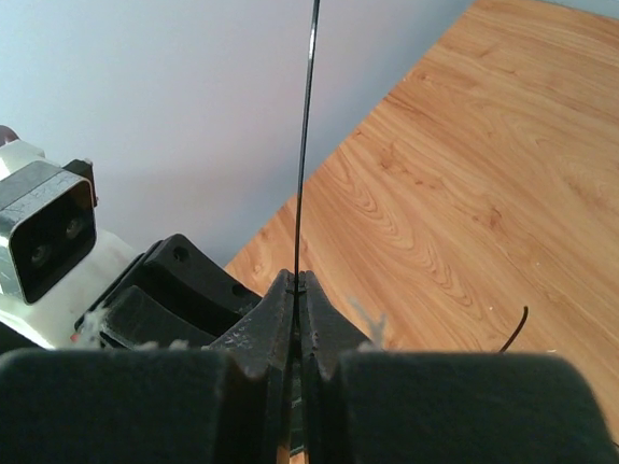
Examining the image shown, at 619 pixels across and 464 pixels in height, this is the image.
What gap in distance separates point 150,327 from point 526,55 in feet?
1.769

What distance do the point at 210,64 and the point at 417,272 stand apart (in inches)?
15.40

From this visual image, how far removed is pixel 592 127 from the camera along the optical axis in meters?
0.423

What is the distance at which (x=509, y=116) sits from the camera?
1.610 ft

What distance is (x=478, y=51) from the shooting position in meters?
0.562

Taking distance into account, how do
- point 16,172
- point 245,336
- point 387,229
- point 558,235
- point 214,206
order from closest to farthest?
point 245,336 → point 16,172 → point 558,235 → point 387,229 → point 214,206

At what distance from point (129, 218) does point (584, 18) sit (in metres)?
0.672

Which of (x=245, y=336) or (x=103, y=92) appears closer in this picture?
(x=245, y=336)

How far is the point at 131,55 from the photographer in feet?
1.739

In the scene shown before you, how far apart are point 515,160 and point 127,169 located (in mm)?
525

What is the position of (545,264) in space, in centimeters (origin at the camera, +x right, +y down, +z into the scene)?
(22.3, 3.1, 40.0)

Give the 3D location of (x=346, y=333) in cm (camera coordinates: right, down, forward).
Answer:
(0.8, 2.1, 8.9)

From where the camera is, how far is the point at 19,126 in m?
0.530

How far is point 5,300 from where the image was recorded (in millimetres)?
155

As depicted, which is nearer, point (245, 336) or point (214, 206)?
point (245, 336)

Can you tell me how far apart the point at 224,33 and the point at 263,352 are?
1.861 feet

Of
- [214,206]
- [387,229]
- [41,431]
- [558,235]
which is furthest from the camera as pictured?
[214,206]

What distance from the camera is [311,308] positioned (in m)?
0.105

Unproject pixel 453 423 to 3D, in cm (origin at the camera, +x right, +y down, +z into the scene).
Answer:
(1.0, 1.4, 3.1)

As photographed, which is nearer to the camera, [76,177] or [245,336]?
[245,336]

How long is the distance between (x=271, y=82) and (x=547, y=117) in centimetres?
36.6

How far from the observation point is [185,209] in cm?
69.4

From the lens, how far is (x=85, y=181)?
16.3 centimetres
